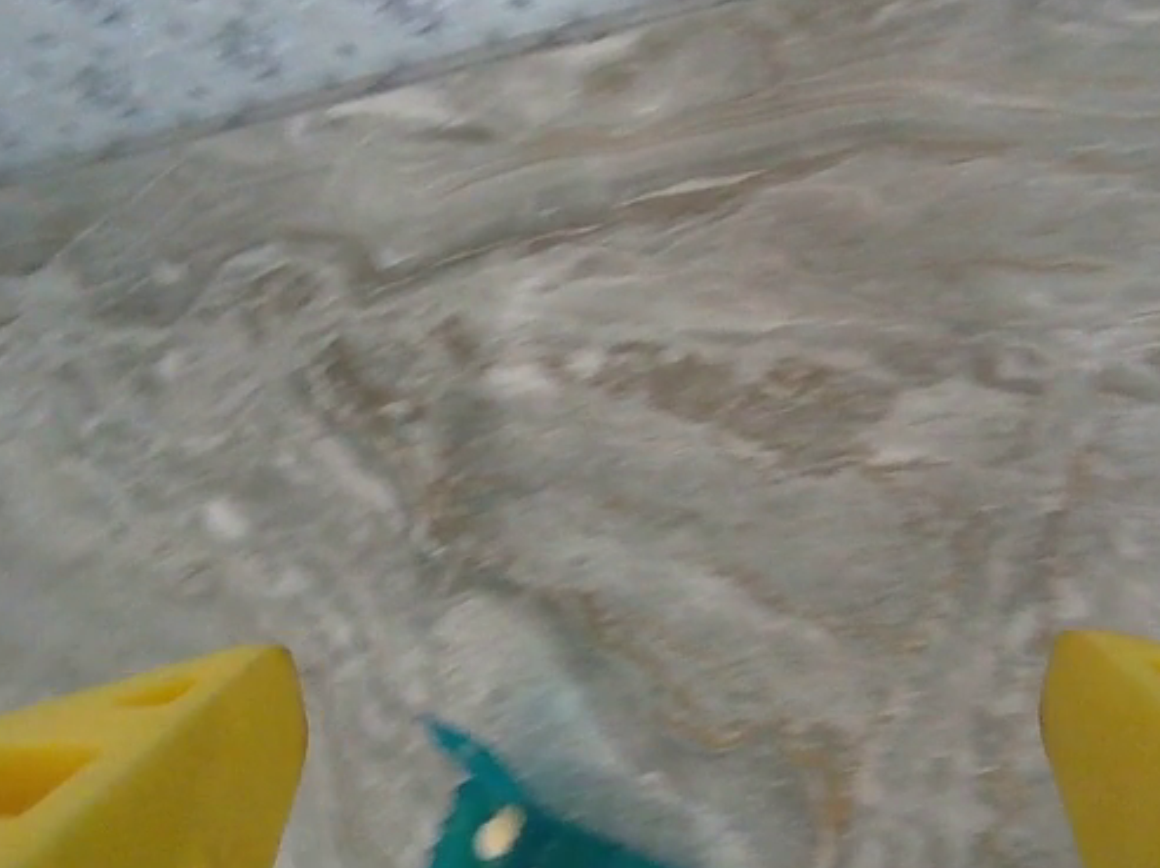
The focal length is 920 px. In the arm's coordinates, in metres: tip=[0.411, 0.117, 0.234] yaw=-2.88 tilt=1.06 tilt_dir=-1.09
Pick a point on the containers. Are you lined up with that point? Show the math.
Containers: pixel (528, 850)
Where the gripper would land if lowered vertically: (944, 835)
Gap right in the image: about -0.125 m
Gap up in the image: about -0.001 m
Image right, in the arm's axes = (cos(yaw), sin(yaw)) = (cos(-2.88), sin(-2.88)) = (-0.966, -0.259)
Image up, in the arm's axes = (-sin(yaw), cos(yaw)) = (0.259, -0.966)
Move = gap right * image right + gap up * image up = -0.125 * (-0.966, -0.259) + (-0.001) * (0.259, -0.966) = (0.120, 0.033) m
New position = tip + move = (0.411, 0.117) + (0.120, 0.033) = (0.531, 0.150) m
Length of the move = sqrt(0.120^2 + 0.033^2) = 0.124 m
Lined up (within 0.02 m)? 0.124 >= 0.02, so no
